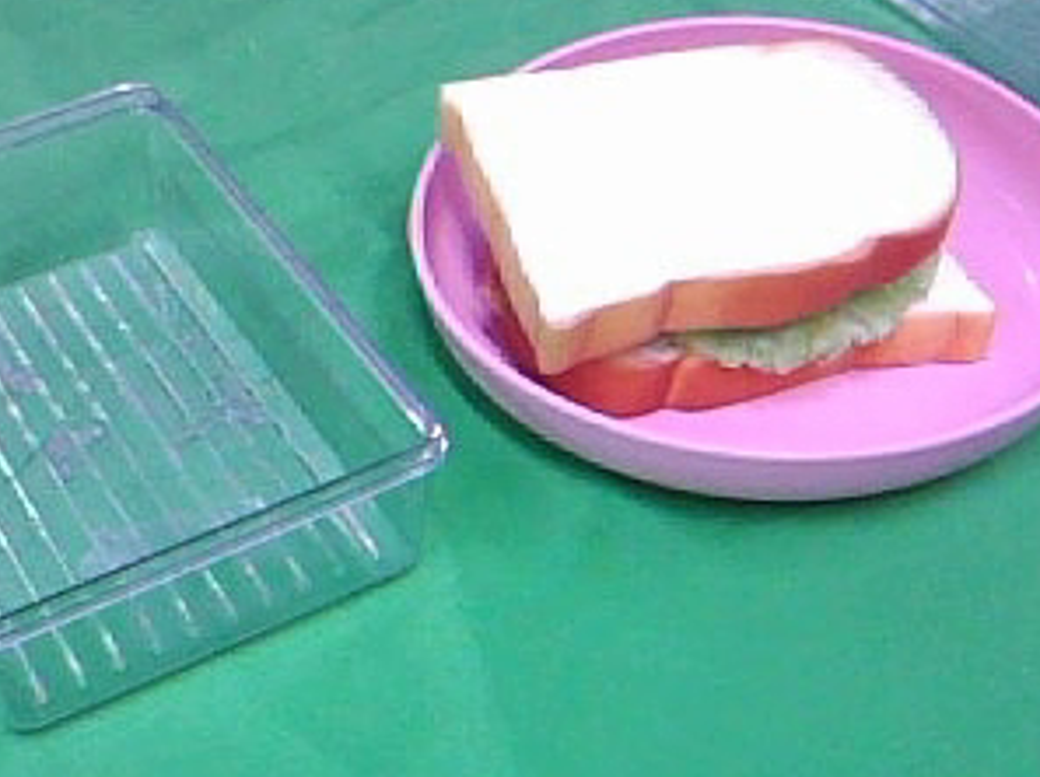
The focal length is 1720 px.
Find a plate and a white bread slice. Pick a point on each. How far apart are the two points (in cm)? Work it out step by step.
Plate: pixel (1038, 236), depth ≈ 53.8 cm
White bread slice: pixel (695, 187), depth ≈ 49.1 cm
Gap across the image ≈ 11.5 cm
Depth gap = 53.8 - 49.1 = 4.7 cm
Straight-line distance = √(gap across the image² + depth gap²) = √(11.5² + 4.7²) = 12.4 cm
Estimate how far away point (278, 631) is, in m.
0.46
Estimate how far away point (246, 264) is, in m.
0.51
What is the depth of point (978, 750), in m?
0.43
